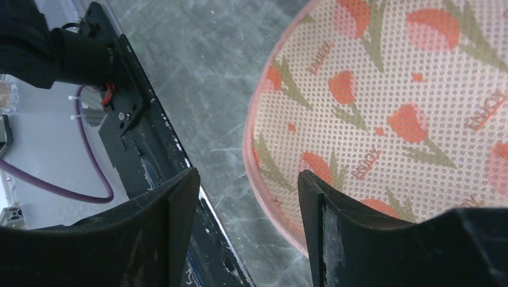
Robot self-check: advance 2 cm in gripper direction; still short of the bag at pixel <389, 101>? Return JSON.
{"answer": true}
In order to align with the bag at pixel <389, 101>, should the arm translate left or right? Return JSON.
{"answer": "right"}
